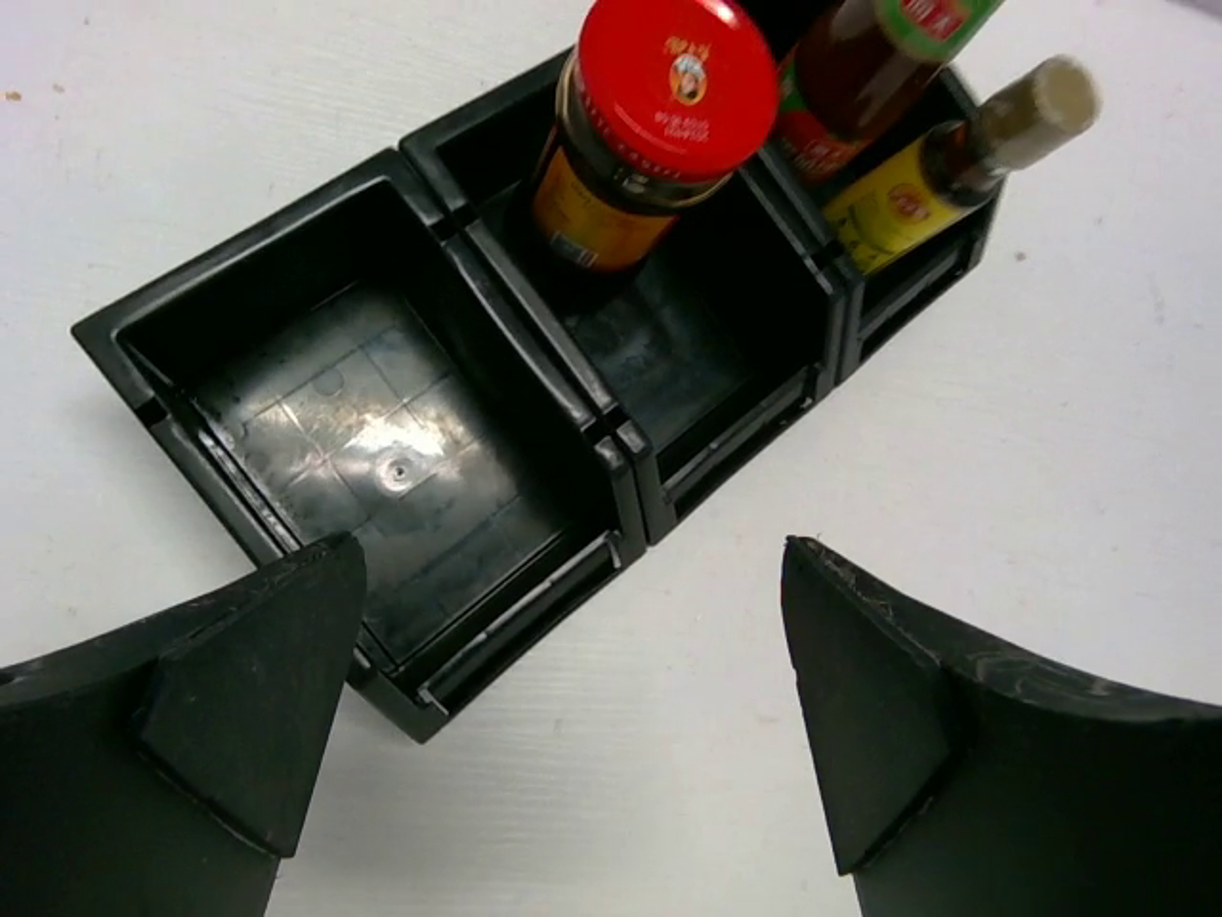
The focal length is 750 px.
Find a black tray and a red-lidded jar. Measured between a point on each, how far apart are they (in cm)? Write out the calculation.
Black tray: pixel (333, 371), depth ≈ 32.0 cm
Red-lidded jar: pixel (669, 100), depth ≈ 22.4 cm
Gap in the image plane ≈ 15.1 cm
Depth gap = 32.0 - 22.4 = 9.6 cm
Distance = √(gap in the image plane² + depth gap²) = √(15.1² + 9.6²) = 17.9 cm
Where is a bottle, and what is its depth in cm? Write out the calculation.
Location: (951, 170)
Edges: (943, 125), (990, 197)
Size in the image = √((990 - 943)² + (197 - 125)²) = 86 px
True size ≈ 3.3 cm
Distance from the camera = focal length × true size / size in the image = 750 × 3.3 / 86 = 28.8 cm
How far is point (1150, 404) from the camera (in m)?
0.458
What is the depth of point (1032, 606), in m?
0.412
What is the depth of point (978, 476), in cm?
41.3
